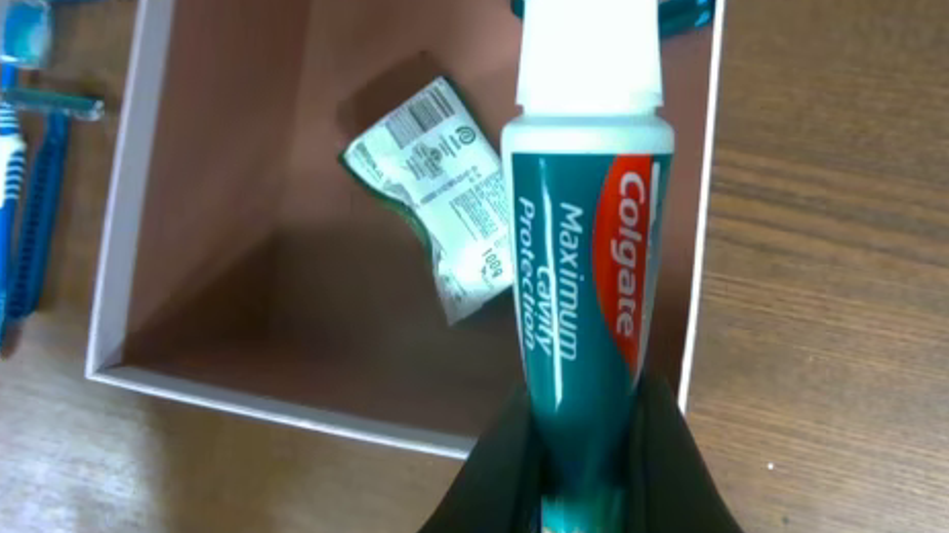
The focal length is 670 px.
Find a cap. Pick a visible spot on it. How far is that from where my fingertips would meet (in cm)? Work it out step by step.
Where the fingertips would meet: at (556, 416), depth ≈ 9.5 cm
Cap: at (589, 62), depth ≈ 7.3 cm
Ahead = object depth - fingertip depth = 7.3 - 9.5 = -2.2 cm
Right of the fingertips ≈ 0.4 cm
Down from the fingertips ≈ -4.7 cm
Distance = √(ahead² + right² + down²) = √((-2.2)² + 0.4² + (-4.7)²) = 5.2 cm
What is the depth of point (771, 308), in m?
0.259
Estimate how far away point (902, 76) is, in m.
0.257
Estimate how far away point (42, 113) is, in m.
0.339
